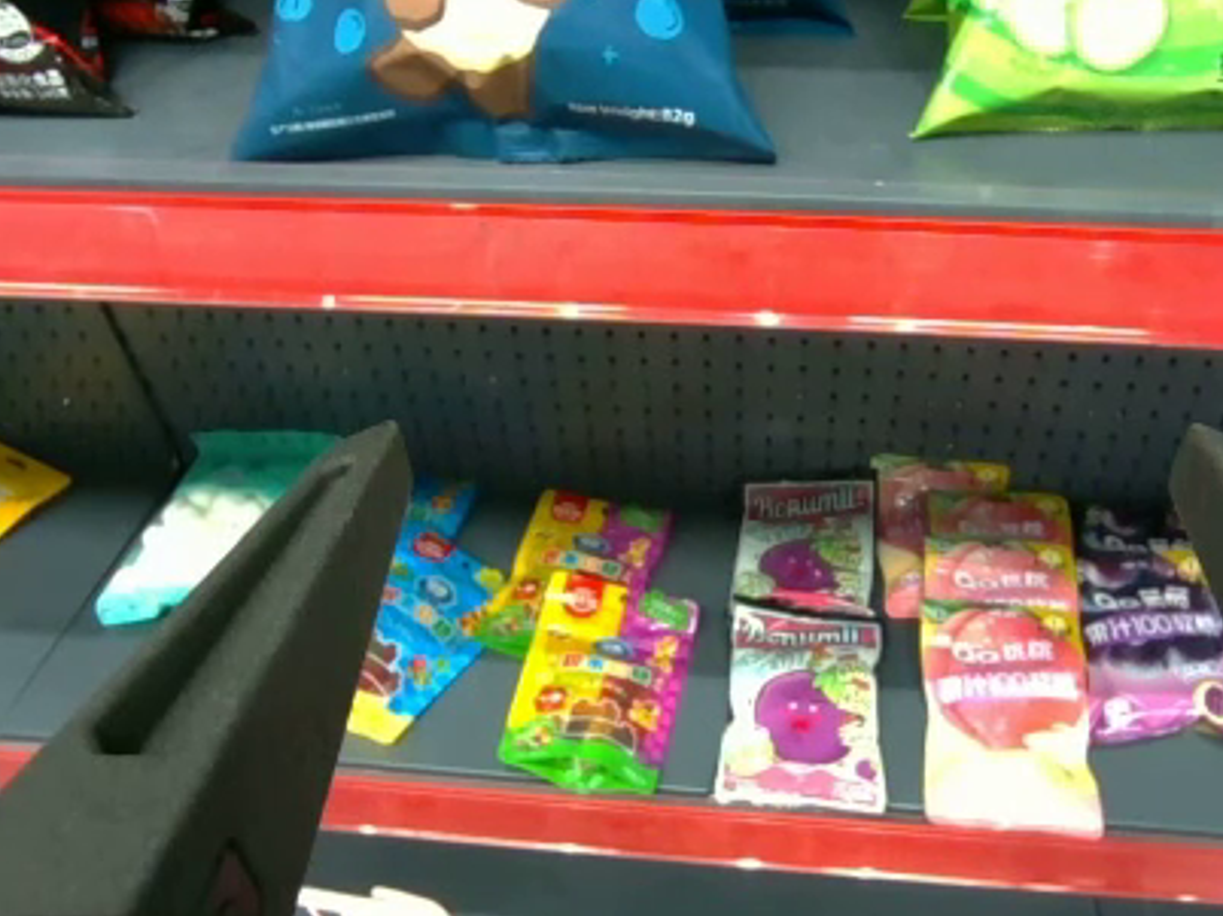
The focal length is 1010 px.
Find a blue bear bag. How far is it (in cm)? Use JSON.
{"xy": [497, 47], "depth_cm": 35.8}
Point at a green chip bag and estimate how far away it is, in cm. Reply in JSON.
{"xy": [1127, 31], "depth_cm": 38.7}
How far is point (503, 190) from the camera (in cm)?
37.7
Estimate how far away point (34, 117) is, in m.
0.448
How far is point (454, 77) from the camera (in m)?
0.369
